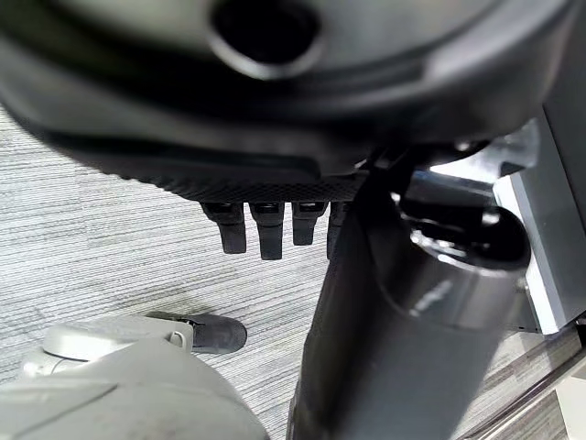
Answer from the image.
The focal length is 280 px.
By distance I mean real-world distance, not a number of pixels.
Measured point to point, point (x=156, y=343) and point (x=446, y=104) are 20.5 centimetres apart.
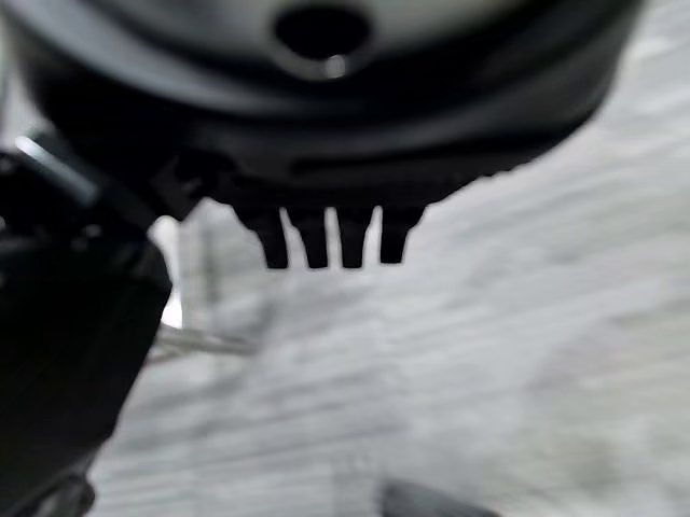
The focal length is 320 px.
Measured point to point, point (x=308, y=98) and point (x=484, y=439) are 56.0 centimetres apart.
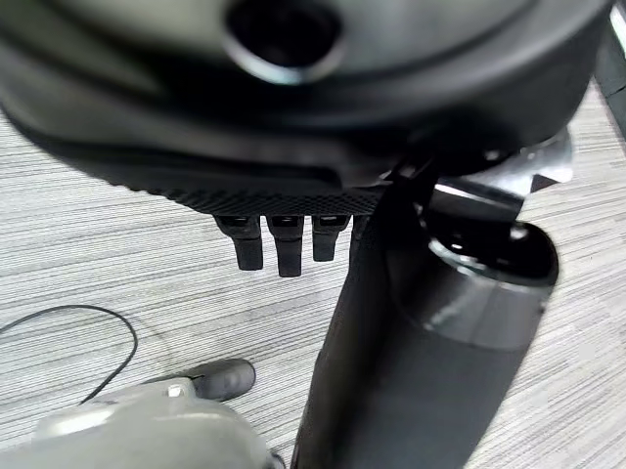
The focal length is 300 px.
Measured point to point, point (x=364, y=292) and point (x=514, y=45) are 5.4 centimetres apart.
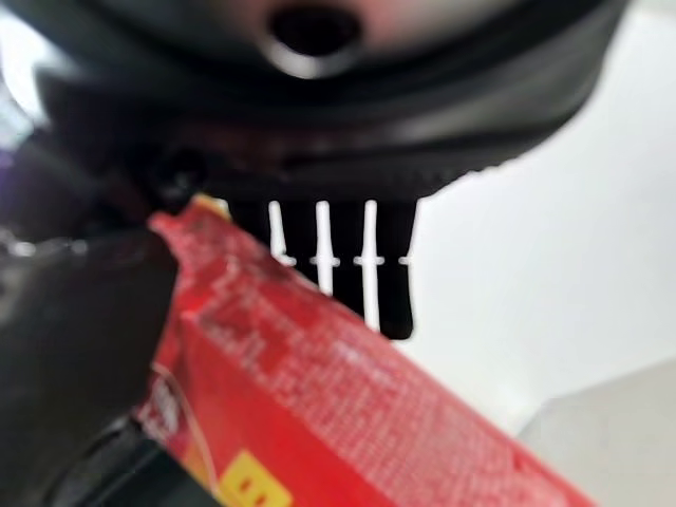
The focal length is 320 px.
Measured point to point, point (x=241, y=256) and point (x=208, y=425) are 5.8 centimetres apart.
